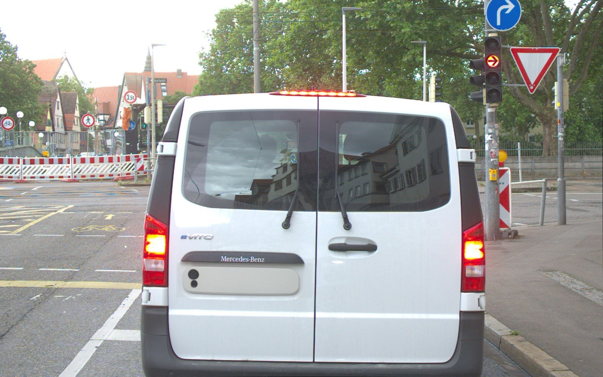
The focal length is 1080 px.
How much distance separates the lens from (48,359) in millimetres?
8029

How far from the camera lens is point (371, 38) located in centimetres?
4752

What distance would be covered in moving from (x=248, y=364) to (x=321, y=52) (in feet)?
141

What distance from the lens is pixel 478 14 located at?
4914 cm

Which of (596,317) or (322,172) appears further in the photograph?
(596,317)

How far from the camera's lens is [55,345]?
8.58 meters

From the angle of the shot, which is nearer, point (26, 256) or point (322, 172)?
point (322, 172)

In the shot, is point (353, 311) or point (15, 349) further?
point (15, 349)

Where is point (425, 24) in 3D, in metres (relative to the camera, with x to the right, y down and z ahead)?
(4.88, -6.19, 41.76)

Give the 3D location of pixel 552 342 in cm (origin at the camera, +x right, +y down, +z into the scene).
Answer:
(199, 123, 846)

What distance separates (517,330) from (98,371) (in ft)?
11.6

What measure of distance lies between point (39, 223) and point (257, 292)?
15.5 m

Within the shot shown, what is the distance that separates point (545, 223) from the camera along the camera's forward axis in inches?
879

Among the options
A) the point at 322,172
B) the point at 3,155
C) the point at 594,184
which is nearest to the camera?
the point at 322,172

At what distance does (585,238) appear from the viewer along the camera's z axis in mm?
17816

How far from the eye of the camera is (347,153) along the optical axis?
18.0ft

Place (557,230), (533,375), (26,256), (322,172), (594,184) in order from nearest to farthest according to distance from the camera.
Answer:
1. (322,172)
2. (533,375)
3. (26,256)
4. (557,230)
5. (594,184)

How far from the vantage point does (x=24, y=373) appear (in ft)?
25.1

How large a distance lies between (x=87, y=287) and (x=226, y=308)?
266 inches

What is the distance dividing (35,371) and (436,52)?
4376 cm

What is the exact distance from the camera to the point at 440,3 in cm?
4225

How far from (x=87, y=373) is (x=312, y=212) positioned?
9.65ft

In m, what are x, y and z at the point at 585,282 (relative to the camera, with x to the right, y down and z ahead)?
(3.36, 1.14, 12.63)
